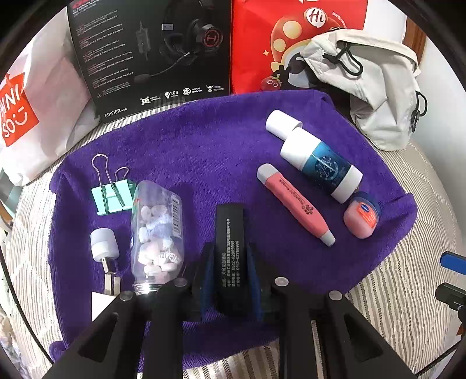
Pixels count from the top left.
the pink pen measured width: 1.7 cm
far object the white plug vs the green binder clip: the green binder clip
camera proximity the small pink jar vs the purple towel: the small pink jar
